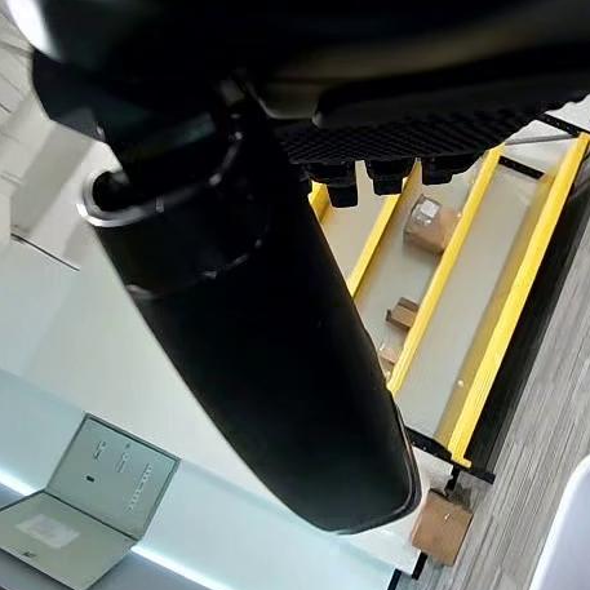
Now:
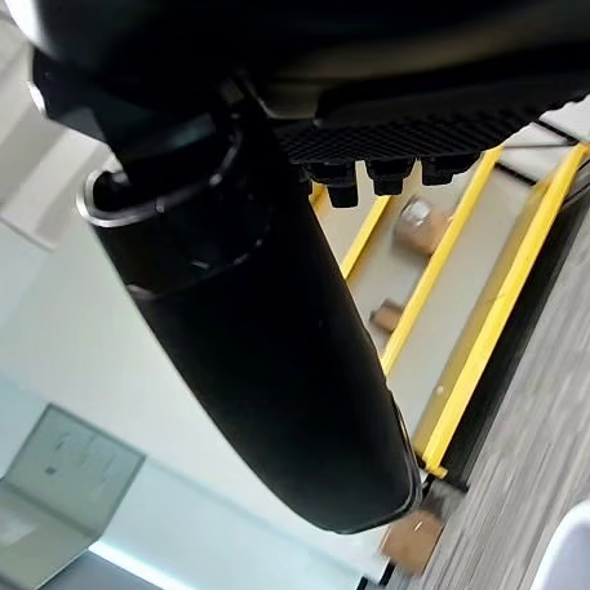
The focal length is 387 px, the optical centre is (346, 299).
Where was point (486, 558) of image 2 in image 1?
[515, 542]
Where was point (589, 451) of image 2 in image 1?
out of view
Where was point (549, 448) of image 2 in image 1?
[571, 432]
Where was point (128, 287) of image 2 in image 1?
on the gripper
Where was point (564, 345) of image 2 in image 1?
[580, 331]
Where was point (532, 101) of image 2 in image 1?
on the gripper
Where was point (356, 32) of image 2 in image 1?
on the gripper
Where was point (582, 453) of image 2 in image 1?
out of view
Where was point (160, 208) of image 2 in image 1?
on the gripper
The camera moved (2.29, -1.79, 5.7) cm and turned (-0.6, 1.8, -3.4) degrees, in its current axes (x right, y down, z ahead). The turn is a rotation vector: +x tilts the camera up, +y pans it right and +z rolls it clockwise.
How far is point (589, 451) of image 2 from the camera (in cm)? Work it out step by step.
Match in image 1: out of view, so can't triangulate
Estimated depth ≈ 114.7 cm
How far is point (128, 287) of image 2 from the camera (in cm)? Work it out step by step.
Match in image 1: it moves with the camera, so can't triangulate
Estimated depth ≈ 5.7 cm
